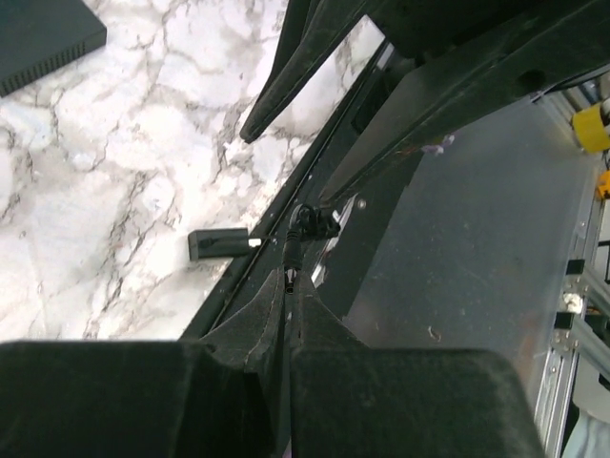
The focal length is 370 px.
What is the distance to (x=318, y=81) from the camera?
0.46 metres

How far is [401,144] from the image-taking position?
12.9 cm

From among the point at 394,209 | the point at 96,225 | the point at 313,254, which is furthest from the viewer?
the point at 394,209

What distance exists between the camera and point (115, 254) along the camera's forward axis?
320 mm

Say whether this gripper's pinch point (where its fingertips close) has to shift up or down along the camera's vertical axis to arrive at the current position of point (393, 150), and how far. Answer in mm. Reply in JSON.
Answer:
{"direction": "up", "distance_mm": 48}

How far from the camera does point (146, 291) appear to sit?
328 millimetres

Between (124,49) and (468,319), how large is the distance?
1.738 feet

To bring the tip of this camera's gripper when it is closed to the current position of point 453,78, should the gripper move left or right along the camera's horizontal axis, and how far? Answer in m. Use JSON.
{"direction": "right", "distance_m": 0.054}

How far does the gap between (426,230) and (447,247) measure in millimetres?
46

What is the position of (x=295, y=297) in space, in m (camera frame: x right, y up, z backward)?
(-0.003, -0.019, -0.112)

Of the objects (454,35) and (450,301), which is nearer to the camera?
(454,35)

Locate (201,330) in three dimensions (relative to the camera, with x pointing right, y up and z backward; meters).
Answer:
(-0.100, -0.091, -0.350)

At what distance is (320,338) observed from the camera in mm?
81

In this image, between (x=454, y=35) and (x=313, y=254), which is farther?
(x=313, y=254)

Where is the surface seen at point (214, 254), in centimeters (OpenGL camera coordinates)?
(-8.2, -1.8, -33.0)

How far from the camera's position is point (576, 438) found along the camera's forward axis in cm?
62.6

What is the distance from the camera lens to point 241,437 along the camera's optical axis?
0.189ft

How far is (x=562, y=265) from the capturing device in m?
0.67

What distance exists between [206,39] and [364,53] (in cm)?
21.9

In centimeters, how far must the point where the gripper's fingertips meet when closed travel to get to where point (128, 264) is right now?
23.0

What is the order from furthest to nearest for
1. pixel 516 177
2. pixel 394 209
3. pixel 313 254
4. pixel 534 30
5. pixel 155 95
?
pixel 516 177 > pixel 394 209 > pixel 313 254 > pixel 155 95 > pixel 534 30

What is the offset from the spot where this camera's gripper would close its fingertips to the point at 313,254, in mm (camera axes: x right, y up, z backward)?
(13, -4, -268)

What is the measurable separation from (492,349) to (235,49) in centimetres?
53.0

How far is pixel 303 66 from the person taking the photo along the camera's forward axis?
0.12 metres

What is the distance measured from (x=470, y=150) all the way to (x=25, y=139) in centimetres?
56.6

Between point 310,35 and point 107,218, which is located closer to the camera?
point 310,35

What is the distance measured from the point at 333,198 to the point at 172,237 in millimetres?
243
